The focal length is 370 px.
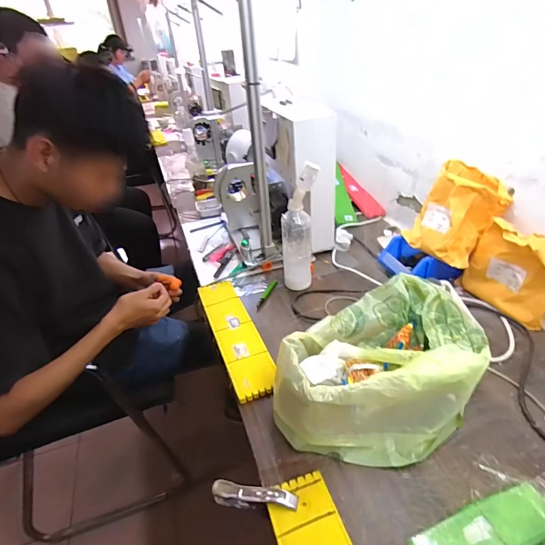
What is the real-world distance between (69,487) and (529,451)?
4.286 ft

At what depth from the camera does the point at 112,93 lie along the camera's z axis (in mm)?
582

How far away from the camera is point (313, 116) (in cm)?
78.7

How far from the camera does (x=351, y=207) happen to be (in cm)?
114.8

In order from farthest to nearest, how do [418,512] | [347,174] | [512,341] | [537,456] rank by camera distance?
[347,174], [512,341], [537,456], [418,512]

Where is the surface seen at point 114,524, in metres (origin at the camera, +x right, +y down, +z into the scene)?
(-0.453, 0.723, 1.031)

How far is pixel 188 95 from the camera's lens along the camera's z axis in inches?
93.99

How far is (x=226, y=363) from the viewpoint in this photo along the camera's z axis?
0.668 m

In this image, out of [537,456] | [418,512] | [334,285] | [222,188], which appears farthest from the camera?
[222,188]

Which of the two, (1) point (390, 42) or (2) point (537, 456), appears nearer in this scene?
(2) point (537, 456)

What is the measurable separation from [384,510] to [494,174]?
652mm

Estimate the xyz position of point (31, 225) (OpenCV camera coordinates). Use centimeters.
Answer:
(-46.2, -9.0, 71.4)

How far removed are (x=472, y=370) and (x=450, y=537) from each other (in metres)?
0.207

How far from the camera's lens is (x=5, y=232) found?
64.4cm

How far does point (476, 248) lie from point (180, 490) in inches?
44.08

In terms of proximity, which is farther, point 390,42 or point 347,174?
point 347,174

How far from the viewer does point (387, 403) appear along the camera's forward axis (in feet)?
1.701

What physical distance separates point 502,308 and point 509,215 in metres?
0.185

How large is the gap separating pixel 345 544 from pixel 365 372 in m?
0.216

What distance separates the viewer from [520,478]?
47.0cm

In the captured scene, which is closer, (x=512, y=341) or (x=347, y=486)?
(x=347, y=486)

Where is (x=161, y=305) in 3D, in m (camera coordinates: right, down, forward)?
(-0.238, 0.072, 0.790)

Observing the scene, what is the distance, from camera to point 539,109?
0.637 metres
